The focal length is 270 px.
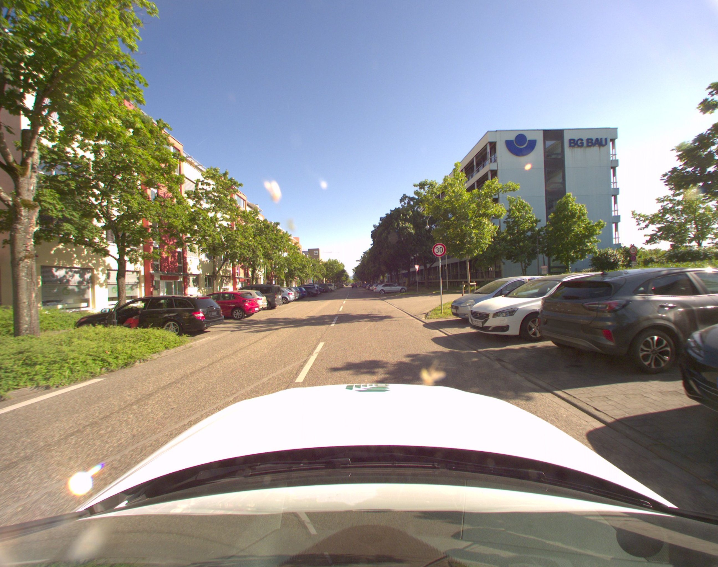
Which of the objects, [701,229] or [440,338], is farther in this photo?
[701,229]

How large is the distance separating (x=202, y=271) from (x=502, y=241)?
33.0 metres

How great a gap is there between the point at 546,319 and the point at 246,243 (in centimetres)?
2675

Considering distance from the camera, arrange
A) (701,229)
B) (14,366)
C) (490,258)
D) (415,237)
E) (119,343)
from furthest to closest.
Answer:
1. (415,237)
2. (490,258)
3. (701,229)
4. (119,343)
5. (14,366)

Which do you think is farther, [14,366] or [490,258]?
[490,258]

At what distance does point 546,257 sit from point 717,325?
36.5 meters

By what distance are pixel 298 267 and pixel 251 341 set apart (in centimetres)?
4492

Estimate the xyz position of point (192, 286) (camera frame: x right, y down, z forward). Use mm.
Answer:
(-18504, 550, 28944)

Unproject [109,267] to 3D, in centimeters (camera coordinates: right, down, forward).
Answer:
(-1800, -104, 1903)

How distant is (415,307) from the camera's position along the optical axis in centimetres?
1605

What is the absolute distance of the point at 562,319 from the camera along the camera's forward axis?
15.6 ft

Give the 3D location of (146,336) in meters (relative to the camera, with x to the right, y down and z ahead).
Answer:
(-5.59, 1.38, 6.89)

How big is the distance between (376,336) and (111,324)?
818cm

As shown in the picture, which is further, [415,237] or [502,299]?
[415,237]

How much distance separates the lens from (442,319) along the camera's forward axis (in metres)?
10.9

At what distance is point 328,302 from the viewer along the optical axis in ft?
76.6

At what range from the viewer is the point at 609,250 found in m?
28.1

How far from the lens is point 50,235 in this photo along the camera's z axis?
42.5ft

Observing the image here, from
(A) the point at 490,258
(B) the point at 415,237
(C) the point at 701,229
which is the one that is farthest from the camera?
(B) the point at 415,237

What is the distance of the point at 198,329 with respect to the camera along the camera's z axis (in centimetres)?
904

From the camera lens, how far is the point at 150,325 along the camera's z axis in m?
7.54

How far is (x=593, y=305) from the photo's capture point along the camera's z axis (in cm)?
427

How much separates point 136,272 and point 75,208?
10.1m
